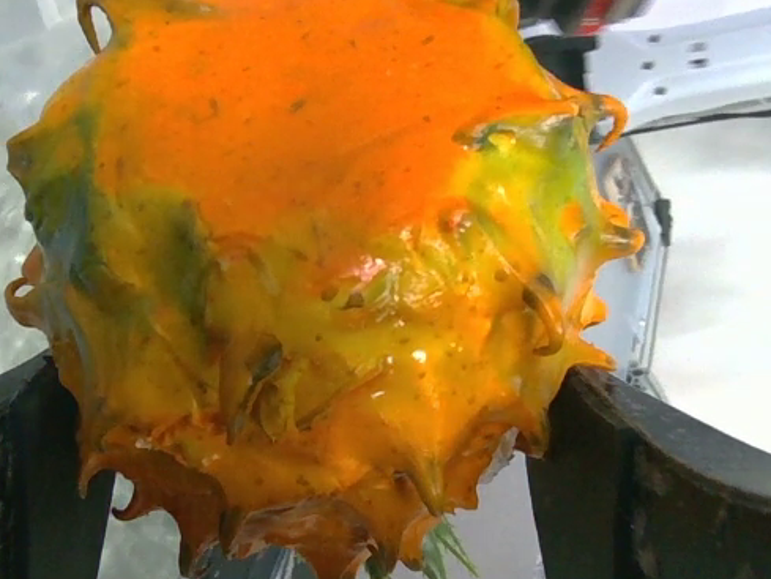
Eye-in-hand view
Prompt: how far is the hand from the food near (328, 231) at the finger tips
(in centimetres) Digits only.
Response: 7.7

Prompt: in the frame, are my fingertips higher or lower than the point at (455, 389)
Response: higher

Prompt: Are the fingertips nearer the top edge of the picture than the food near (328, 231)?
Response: no

